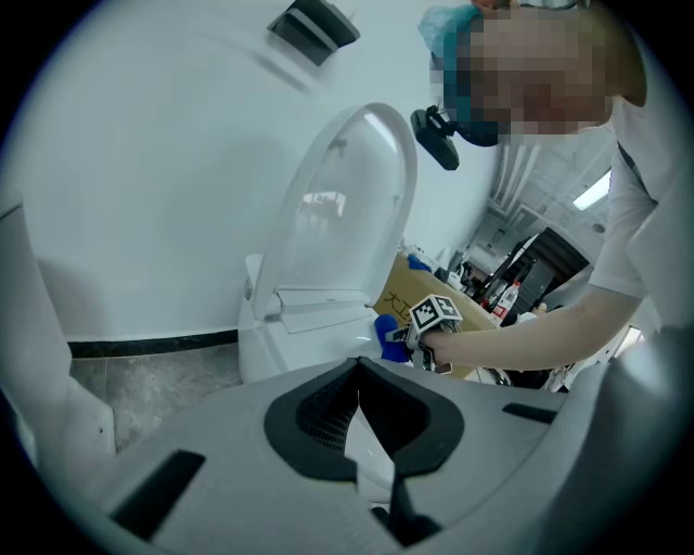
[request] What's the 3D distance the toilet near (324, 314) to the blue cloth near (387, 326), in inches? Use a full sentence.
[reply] The toilet near (324, 314) and the blue cloth near (387, 326) sit about 7.2 inches from each other.
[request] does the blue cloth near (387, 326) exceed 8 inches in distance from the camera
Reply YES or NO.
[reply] YES.
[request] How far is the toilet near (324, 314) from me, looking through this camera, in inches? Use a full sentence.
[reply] Judging by eye, the toilet near (324, 314) is 15.9 inches from the camera.
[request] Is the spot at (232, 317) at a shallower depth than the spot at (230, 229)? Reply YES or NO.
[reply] NO.
